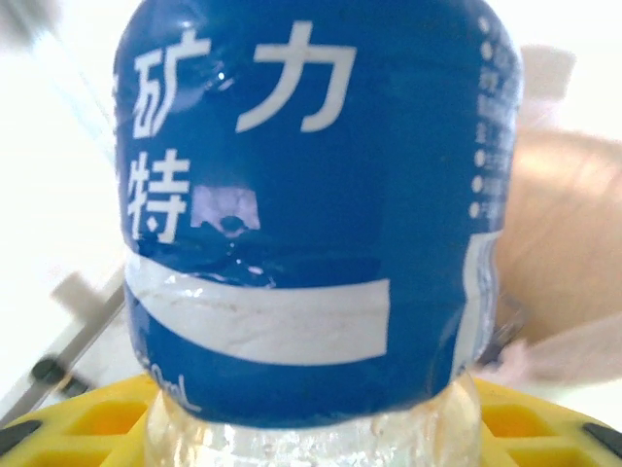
Say the depth of the point at (554,105).
0.336 m.
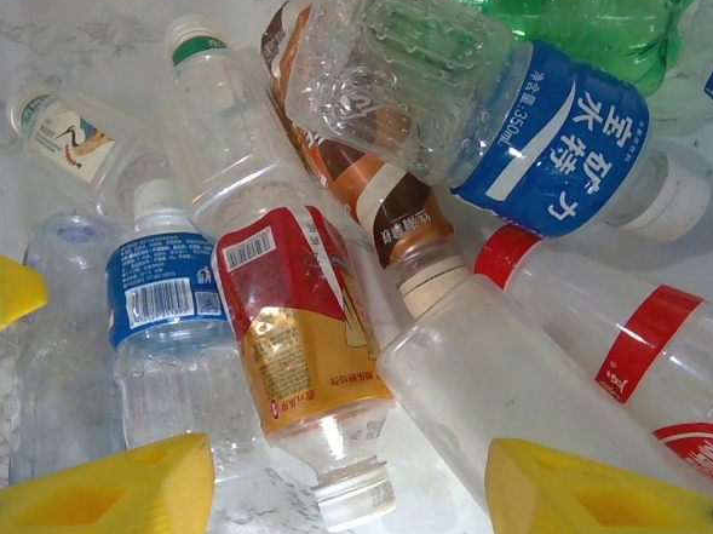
Say the depth of the point at (613,322).
0.164 m.
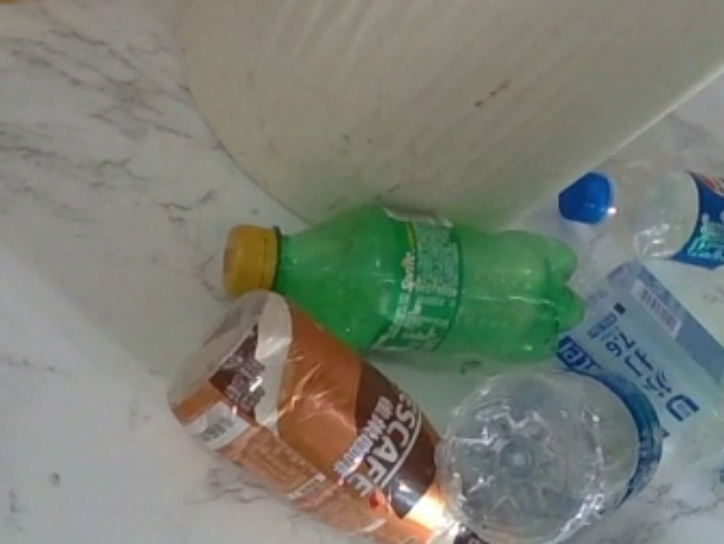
Say the depth of the point at (190,246).
0.368 m.
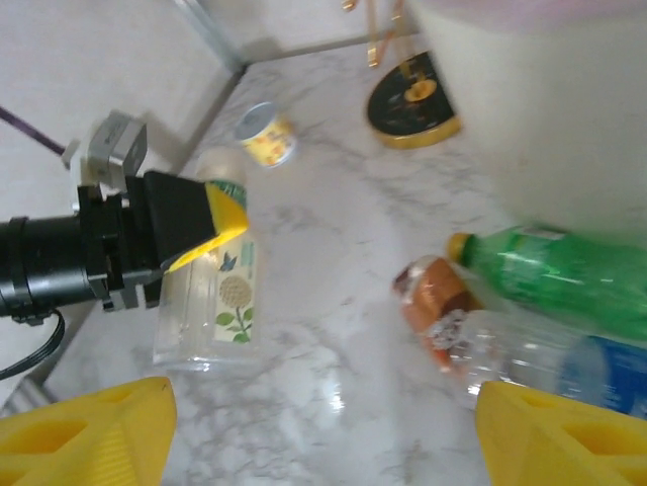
Say the depth of the point at (571,282).
0.274 m.
